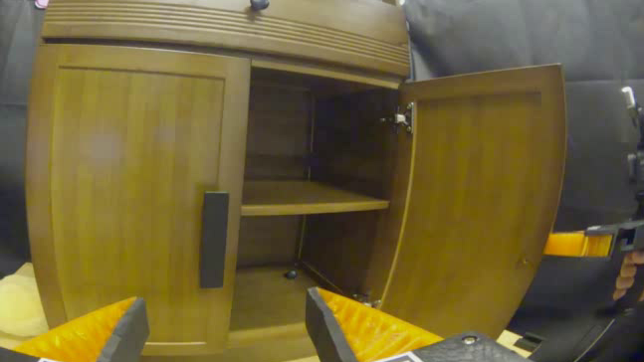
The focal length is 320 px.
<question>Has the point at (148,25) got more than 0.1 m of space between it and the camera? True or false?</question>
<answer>true</answer>
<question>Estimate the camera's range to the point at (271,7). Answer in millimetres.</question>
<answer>It's about 372 mm away.</answer>
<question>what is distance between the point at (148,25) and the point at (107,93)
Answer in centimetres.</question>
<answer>About 11 cm apart.</answer>
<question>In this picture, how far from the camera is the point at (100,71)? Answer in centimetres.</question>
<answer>Close to 26 cm.</answer>
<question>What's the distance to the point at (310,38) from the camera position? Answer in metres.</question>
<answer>The camera is 0.42 m from the point at (310,38).</answer>
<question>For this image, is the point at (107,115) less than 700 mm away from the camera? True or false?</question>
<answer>true</answer>
